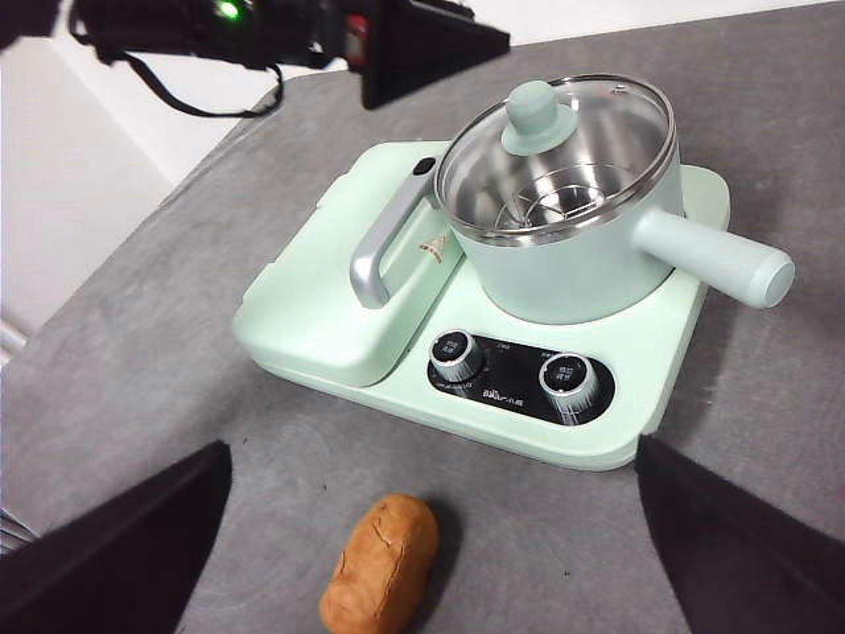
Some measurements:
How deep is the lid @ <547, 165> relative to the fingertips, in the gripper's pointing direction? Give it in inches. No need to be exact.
11

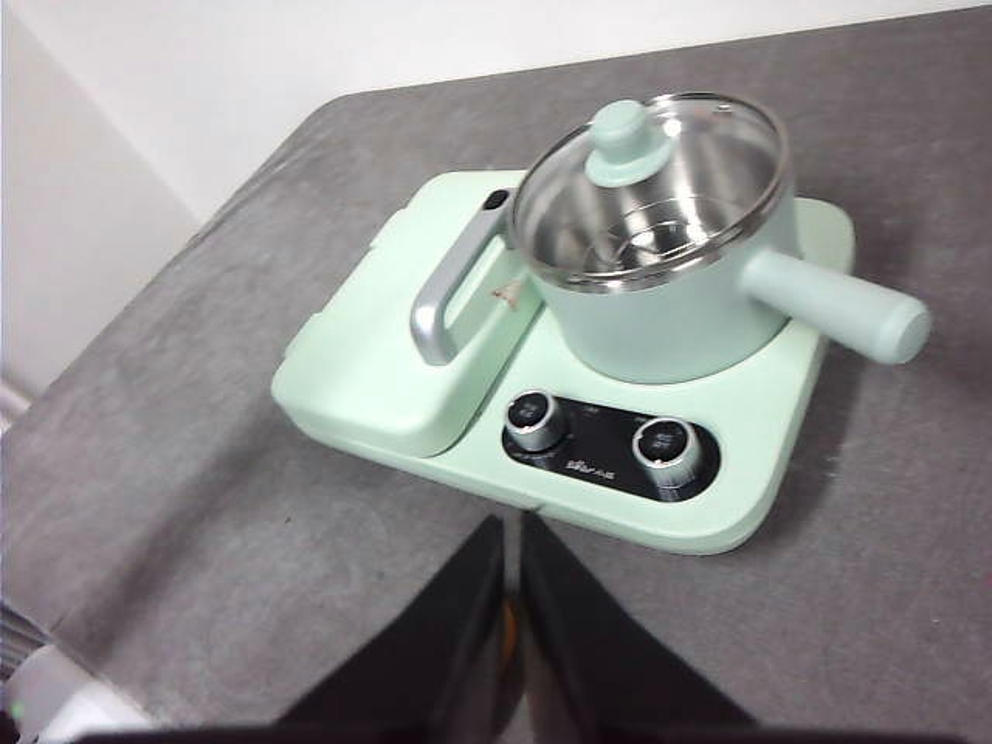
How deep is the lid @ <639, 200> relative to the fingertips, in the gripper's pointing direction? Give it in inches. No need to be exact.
11

